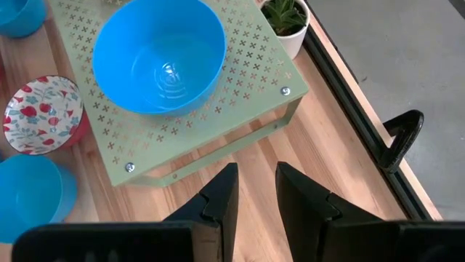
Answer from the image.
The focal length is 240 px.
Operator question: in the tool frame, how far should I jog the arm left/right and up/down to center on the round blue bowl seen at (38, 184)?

321 millimeters to the left and 148 millimeters down

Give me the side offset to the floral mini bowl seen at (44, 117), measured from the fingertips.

324 millimeters to the left

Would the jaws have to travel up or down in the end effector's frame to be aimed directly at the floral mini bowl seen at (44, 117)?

down

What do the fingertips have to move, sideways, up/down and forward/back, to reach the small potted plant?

57 millimeters to the right, 95 millimeters up and 265 millimeters forward

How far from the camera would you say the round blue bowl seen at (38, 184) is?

364 millimeters

